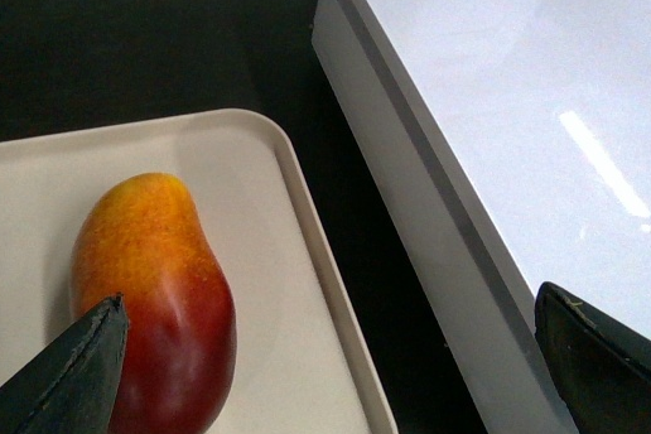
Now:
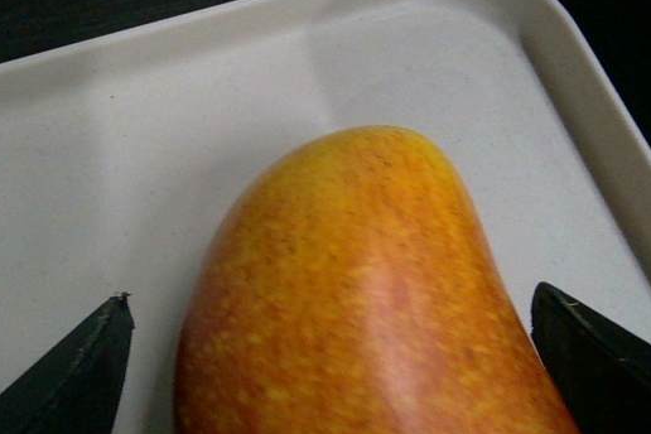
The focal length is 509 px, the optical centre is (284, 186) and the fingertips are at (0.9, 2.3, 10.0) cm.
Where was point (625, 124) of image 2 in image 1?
[304, 190]
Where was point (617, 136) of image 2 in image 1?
[302, 195]
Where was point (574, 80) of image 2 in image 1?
[290, 169]
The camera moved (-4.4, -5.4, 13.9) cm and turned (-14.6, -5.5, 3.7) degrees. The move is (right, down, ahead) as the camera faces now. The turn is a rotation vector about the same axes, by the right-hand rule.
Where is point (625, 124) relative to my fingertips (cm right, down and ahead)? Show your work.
Match in image 1: (304, 190)
Lens distortion: small
With the camera's turn undone = (304, 190) rotated by (14.6, 5.5, -3.7) degrees = (351, 54)
Parallax in x = 351 − 625 = -274 px
Pixels from centre = 351 − 284 = 67 px
Depth = (focal length × move right − pixels from centre × move ahead) ÷ parallax = (509 × (-4.4) − 67 × 13.9) ÷ (-274) = (-2239.6 − 931.3) ÷ (-274) = -3170.9 ÷ (-274) = 11.6 cm
Right of the camera = (x − centre x) × depth ÷ focal length = (625 − 284) × 11.6 ÷ 509 = 7.8 cm
Down from the camera = (y − centre y) × depth ÷ focal length = (124 − 186) × 11.6 ÷ 509 = -1.4 cm
Offset = (right, down, depth) − fingertips = (7.8, -1.4, 11.6) − (0.9, 2.3, 10.0) = (6.9, -3.7, 1.6) cm
Between the fingers? no
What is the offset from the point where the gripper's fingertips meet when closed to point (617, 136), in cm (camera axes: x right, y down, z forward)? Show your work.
Match in image 1: (302, 195)
Lens distortion: small
With the camera's turn undone = (302, 195) rotated by (14.6, 5.5, -3.7) degrees = (349, 60)
Parallax in x = 349 − 617 = -268 px
Pixels from centre = 349 − 284 = 65 px
Depth = (focal length × move right − pixels from centre × move ahead) ÷ parallax = (509 × (-4.4) − 65 × 13.9) ÷ (-268) = (-2239.6 − 903.5) ÷ (-268) = -3143.1 ÷ (-268) = 11.7 cm
Right of the camera = (x − centre x) × depth ÷ focal length = (617 − 284) × 11.7 ÷ 509 = 7.7 cm
Down from the camera = (y − centre y) × depth ÷ focal length = (136 − 186) × 11.7 ÷ 509 = -1.1 cm
Offset = (right, down, depth) − fingertips = (7.7, -1.1, 11.7) − (0.9, 2.3, 10.0) = (6.8, -3.4, 1.7) cm
Between the fingers? no
